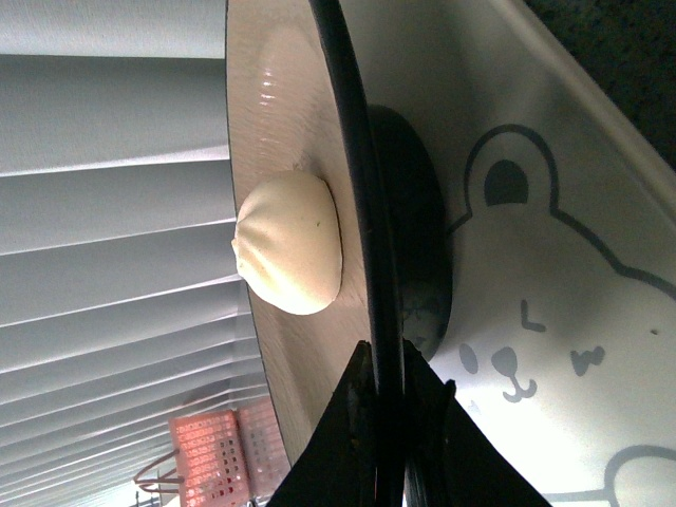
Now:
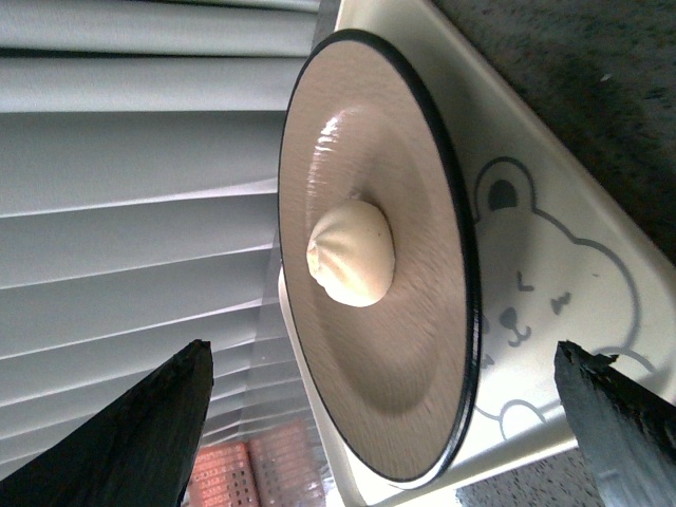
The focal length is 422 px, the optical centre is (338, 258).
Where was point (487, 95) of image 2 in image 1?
[489, 24]
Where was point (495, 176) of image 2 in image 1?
[497, 154]
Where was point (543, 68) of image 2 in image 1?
out of view
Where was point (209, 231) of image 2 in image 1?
[174, 201]
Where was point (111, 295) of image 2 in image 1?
[71, 269]
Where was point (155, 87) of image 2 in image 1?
[78, 24]
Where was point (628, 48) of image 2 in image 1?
out of view
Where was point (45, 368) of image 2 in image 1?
[8, 343]
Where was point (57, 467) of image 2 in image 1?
on the gripper
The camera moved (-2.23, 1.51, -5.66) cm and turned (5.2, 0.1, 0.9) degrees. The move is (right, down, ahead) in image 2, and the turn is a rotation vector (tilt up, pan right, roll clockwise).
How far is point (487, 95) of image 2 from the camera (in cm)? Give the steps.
In image 1: (489, 24)
Lens distortion: small
With the camera's turn undone = (489, 24) rotated by (-5.2, -0.1, -0.9) degrees = (478, 70)
Shift in y = 70 - 95 = -25 px
Pixels from centre = 70 - 258 = -188 px
Depth = (focal length · move down - pixels from centre · move ahead) / shift = (422 · 1.51 - (-188) · (-5.66)) / (-25) = (637.22 - 1064.08) / (-25) = -426.86 / (-25) = 17.1 cm
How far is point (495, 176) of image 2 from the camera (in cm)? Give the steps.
In image 1: (497, 154)
Lens distortion: small
With the camera's turn undone = (497, 154) rotated by (-5.2, -0.1, -0.9) degrees = (492, 191)
Shift in y = 191 - 176 = 15 px
Pixels from centre = 191 - 258 = -67 px
Depth = (focal length · move down - pixels from centre · move ahead) / shift = (422 · 1.51 - (-67) · (-5.66)) / 15 = (637.22 - 379.22) / 15 = 258 / 15 = 17.2 cm
